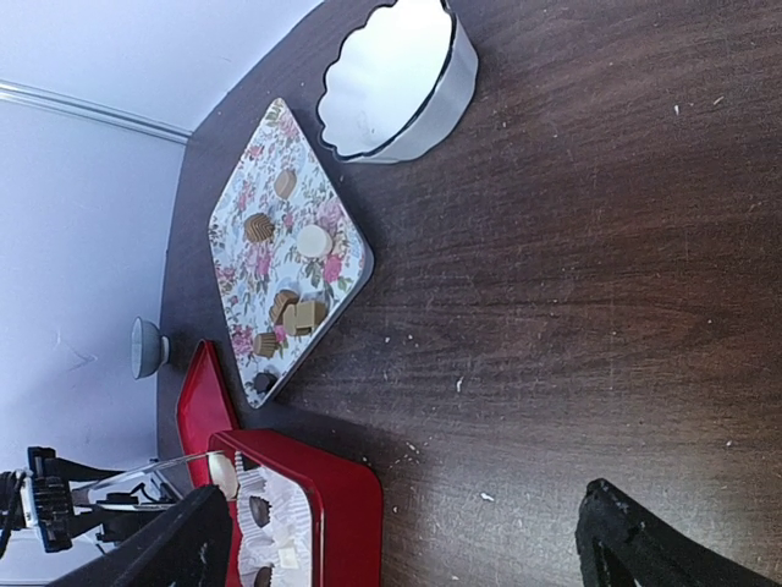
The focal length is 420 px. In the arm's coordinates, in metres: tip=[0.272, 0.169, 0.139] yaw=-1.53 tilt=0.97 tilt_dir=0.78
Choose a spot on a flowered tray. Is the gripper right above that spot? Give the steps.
Flowered tray: at (253, 269)
Spot straight below the gripper: (585, 443)
Offset right in the image ≈ -0.334 m
Offset up in the image ≈ 0.161 m
Image right, in the arm's axes = (cos(yaw), sin(yaw)) = (cos(-1.53), sin(-1.53)) = (0.041, -0.999)
Image up, in the arm's axes = (-sin(yaw), cos(yaw)) = (0.999, 0.041)
Move = offset right × image right + offset up × image up = -0.334 × (0.041, -0.999) + 0.161 × (0.999, 0.041) = (0.147, 0.340) m
New position = tip + move = (0.272, 0.169) + (0.147, 0.340) = (0.419, 0.509) m
Length of the move = √(0.147² + 0.340²) = 0.370 m
Lined up (within 0.02 m)? 0.370 ≥ 0.02, so no
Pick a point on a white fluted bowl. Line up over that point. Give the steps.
White fluted bowl: at (400, 82)
Spot straight below the gripper: (585, 443)
Offset right in the image ≈ -0.103 m
Offset up in the image ≈ 0.265 m
Image right, in the arm's axes = (cos(yaw), sin(yaw)) = (cos(-1.53), sin(-1.53)) = (0.041, -0.999)
Image up, in the arm's axes = (-sin(yaw), cos(yaw)) = (0.999, 0.041)
Move = offset right × image right + offset up × image up = -0.103 × (0.041, -0.999) + 0.265 × (0.999, 0.041) = (0.261, 0.114) m
New position = tip + move = (0.272, 0.169) + (0.261, 0.114) = (0.533, 0.283) m
Length of the move = √(0.261² + 0.114²) = 0.285 m
Lined up to begin with (within 0.02 m)? 0.285 ≥ 0.02, so no
